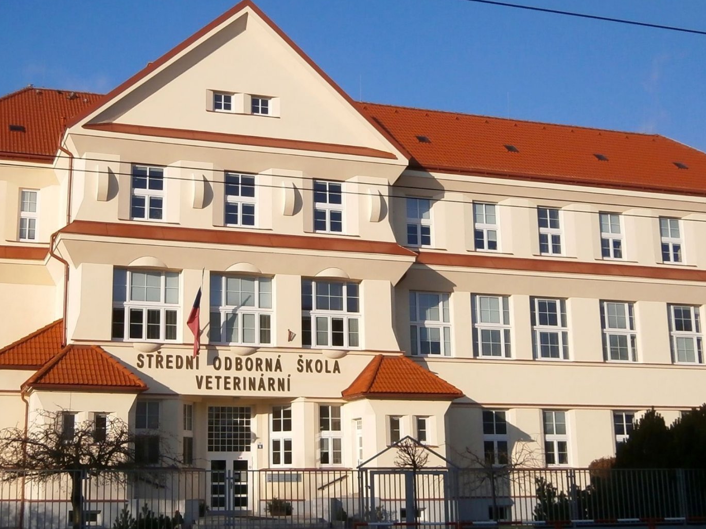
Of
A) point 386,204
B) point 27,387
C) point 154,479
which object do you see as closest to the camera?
point 154,479

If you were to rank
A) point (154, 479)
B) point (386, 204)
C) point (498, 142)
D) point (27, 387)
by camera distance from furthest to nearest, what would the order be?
1. point (498, 142)
2. point (386, 204)
3. point (27, 387)
4. point (154, 479)

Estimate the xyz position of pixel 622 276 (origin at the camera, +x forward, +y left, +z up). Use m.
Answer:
(36.43, -9.47, -0.42)

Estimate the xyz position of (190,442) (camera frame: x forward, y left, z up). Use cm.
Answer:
(3001, 472, -517)

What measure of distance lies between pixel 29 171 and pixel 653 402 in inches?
873

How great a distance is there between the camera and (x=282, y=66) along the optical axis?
32818 mm

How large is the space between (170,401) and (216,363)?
5.51 ft

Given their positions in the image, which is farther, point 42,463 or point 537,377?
point 537,377

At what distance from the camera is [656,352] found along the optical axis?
119 ft

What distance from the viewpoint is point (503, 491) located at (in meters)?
24.6

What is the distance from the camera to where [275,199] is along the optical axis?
31616mm

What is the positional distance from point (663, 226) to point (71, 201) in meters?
21.1

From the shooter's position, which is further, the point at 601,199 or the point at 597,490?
the point at 601,199

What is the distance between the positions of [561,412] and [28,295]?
58.2 feet

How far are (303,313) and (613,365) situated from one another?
1150 centimetres

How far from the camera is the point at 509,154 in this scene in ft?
125

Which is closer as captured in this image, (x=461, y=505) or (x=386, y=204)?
(x=461, y=505)

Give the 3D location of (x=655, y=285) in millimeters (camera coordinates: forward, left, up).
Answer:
(36904, -10758, -752)

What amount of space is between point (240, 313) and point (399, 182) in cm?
758

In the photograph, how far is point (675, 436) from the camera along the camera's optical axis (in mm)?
25475

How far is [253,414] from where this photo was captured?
102 ft

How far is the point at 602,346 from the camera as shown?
35724 mm

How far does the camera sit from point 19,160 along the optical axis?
33142 millimetres
